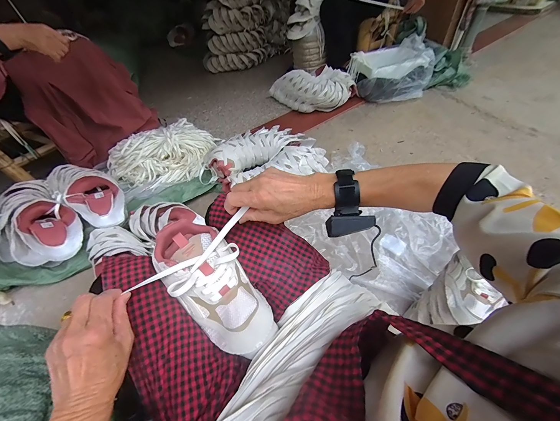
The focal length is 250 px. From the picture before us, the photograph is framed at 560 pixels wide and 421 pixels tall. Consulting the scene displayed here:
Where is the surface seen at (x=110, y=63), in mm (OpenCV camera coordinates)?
(-700, -605, 1026)

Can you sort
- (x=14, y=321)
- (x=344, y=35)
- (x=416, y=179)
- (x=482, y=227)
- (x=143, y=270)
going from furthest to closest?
1. (x=344, y=35)
2. (x=14, y=321)
3. (x=143, y=270)
4. (x=416, y=179)
5. (x=482, y=227)

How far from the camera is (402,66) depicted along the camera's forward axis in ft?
4.136

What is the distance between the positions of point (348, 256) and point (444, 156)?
77.0 centimetres

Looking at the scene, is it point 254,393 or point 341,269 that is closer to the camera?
point 254,393

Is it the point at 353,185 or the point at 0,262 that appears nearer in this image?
the point at 353,185

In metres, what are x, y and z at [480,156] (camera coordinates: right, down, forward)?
(0.931, -0.250, 1.151)

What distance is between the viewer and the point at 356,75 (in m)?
1.335

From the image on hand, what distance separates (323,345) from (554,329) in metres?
0.213

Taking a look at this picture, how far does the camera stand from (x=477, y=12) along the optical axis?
4.547 feet

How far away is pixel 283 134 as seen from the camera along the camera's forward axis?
1.052m

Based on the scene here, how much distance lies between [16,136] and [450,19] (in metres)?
2.235

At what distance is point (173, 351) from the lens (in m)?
0.333

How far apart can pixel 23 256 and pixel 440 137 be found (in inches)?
66.29

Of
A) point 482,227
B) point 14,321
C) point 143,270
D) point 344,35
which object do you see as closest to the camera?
point 482,227

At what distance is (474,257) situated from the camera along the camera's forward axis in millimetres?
300

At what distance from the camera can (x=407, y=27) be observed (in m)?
1.457

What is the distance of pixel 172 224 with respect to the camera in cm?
40.8

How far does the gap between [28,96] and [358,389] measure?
4.301 feet

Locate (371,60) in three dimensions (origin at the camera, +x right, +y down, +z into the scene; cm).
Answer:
(50.0, -82.0, 136.2)

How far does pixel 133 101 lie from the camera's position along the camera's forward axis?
108.8 centimetres

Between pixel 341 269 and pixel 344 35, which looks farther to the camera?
pixel 344 35

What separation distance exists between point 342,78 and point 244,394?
1.384m
